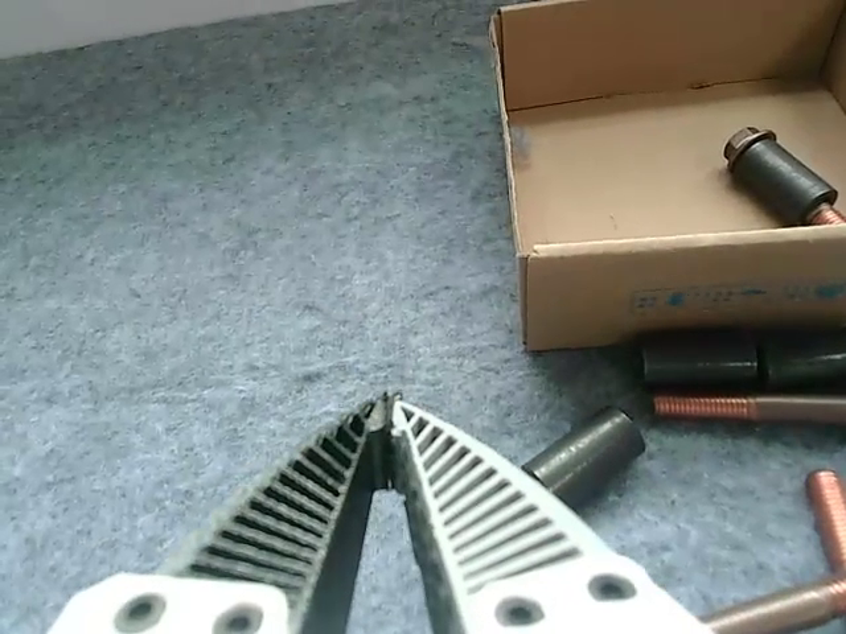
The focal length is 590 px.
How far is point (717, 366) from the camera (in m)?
0.188
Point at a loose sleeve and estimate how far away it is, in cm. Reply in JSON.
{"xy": [582, 455], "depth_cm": 17.7}
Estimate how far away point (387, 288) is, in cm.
24.7
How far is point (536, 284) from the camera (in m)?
0.182
